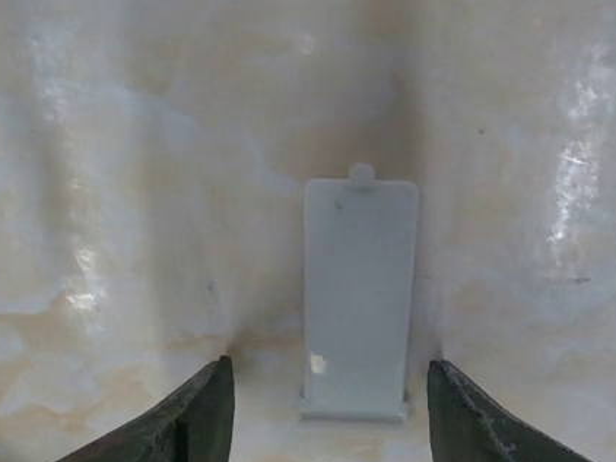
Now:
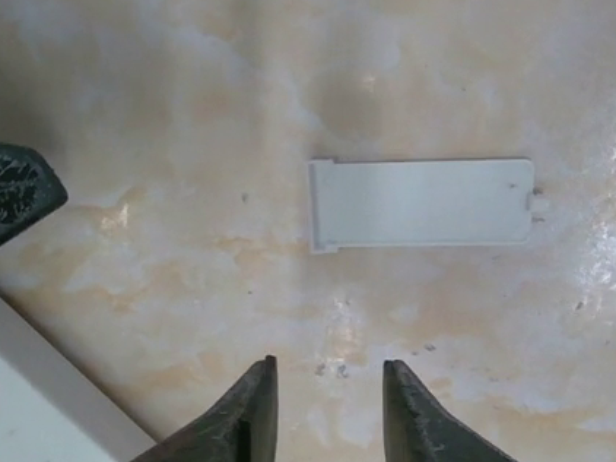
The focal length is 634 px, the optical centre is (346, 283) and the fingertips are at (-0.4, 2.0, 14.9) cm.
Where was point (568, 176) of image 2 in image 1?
out of view
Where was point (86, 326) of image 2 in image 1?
[33, 450]
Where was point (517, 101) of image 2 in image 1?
[550, 142]
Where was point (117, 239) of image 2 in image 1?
[55, 349]
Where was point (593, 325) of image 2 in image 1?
out of view
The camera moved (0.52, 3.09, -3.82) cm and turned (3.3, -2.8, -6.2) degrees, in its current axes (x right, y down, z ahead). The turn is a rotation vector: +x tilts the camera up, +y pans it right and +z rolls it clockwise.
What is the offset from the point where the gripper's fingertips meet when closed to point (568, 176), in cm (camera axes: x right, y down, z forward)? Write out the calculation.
Same point in image 1: out of view, so can't triangulate
Estimated depth ≈ 17.0 cm
Right of the camera = (x − centre x) × depth ÷ focal length = (568 − 346) × 17.0 ÷ 634 = 6.0 cm
Down from the camera = (y − centre y) × depth ÷ focal length = (176 − 283) × 17.0 ÷ 634 = -2.9 cm
From the fingertips = (right, down, depth) − fingertips = (6.0, -2.9, 17.0) − (-0.4, 2.0, 14.9) = (6.4, -4.9, 2.1) cm
Would the fingertips close on that exact spot? no
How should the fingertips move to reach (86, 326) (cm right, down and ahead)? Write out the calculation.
Same point in image 1: (33, 450)
Lens distortion: small
With the camera's turn undone = (33, 450) rotated by (-3.3, 2.8, 6.2) degrees = (48, 452)
Shift in y = 452 − 326 = 126 px
Pixels from centre = 452 − 283 = 169 px
Depth = (focal length × move down − pixels from centre × move ahead) ÷ shift = (634 × 3.09 − 169 × (-3.82)) ÷ 126 = (1959.06 − (-645.58)) ÷ 126 = 2604.64 ÷ 126 = 20.7 cm
Right of the camera = (x − centre x) × depth ÷ focal length = (86 − 346) × 20.7 ÷ 634 = -8.5 cm
Down from the camera = (y − centre y) × depth ÷ focal length = (326 − 283) × 20.7 ÷ 634 = 1.4 cm
From the fingertips = (right, down, depth) − fingertips = (-8.5, 1.4, 20.7) − (-0.4, 2.0, 14.9) = (-8.1, -0.6, 5.8) cm
Would the fingertips close on that exact spot? no
